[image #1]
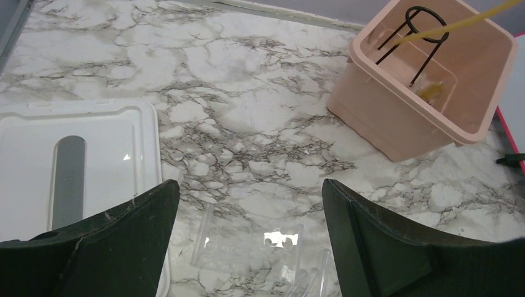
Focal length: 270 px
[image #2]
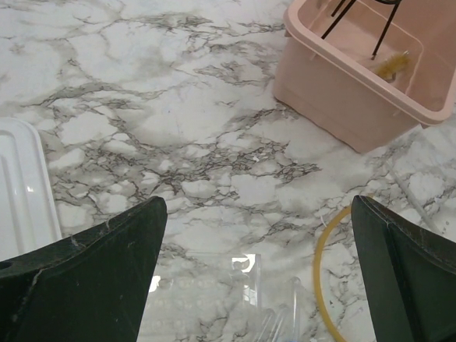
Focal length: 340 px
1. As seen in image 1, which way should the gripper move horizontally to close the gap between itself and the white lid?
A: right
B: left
B
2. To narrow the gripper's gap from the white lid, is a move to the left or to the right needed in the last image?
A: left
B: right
A
